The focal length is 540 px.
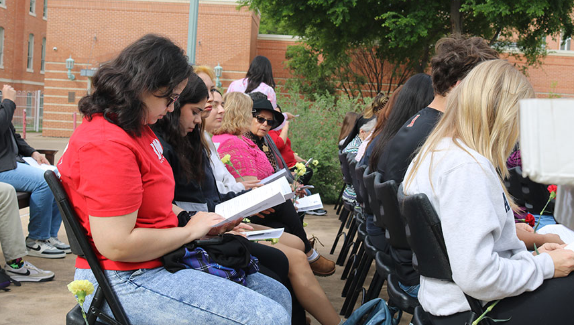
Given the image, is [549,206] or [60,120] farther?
[60,120]

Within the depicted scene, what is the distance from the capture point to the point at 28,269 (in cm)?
458

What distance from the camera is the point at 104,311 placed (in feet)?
6.68

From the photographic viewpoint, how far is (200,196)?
333 cm

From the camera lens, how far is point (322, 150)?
10421mm

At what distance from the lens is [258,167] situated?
5094 mm

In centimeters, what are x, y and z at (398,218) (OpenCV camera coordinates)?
(55, 28, 264)

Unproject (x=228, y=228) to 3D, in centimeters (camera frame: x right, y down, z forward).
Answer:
(-27, 31, 252)

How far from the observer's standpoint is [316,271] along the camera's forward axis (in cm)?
463

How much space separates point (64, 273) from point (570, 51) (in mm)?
31679

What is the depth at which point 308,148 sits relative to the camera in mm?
10406

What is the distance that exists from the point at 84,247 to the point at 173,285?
13.7 inches

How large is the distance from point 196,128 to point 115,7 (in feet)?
90.6

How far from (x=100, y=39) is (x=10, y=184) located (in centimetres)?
2610

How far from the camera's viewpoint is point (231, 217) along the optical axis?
2236 mm

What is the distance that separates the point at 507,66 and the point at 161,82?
1.35 metres

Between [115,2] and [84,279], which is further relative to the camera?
[115,2]

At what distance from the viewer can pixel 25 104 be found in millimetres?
32519

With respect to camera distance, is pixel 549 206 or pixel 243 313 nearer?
pixel 243 313

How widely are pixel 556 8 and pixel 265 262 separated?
17.6 meters

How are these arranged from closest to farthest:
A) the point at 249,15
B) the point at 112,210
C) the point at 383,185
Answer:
the point at 112,210, the point at 383,185, the point at 249,15

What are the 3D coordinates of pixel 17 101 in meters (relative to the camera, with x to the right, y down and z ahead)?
(-16.14, -3.66, 32.40)

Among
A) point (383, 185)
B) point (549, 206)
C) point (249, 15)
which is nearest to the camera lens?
point (383, 185)
